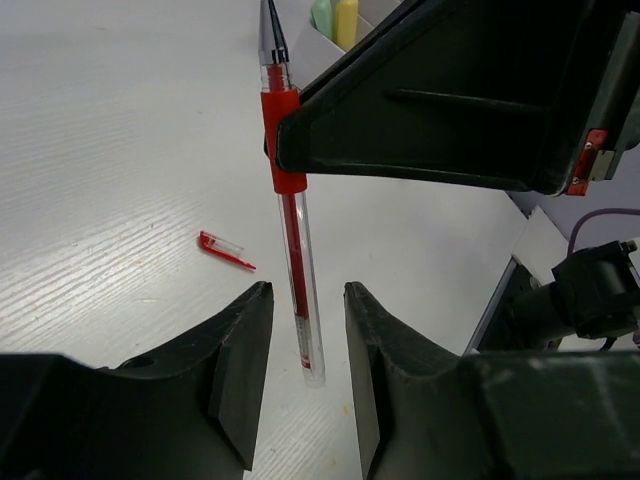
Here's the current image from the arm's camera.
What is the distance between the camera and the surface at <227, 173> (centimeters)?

Estimated at 34.4 cm.

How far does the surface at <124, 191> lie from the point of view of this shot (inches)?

About 11.2 in.

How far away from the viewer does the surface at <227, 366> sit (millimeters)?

Close to 83 mm.

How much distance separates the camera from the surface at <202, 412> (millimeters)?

67 mm.

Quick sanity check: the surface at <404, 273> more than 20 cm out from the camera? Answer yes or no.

Yes

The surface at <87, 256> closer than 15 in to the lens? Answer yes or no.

Yes

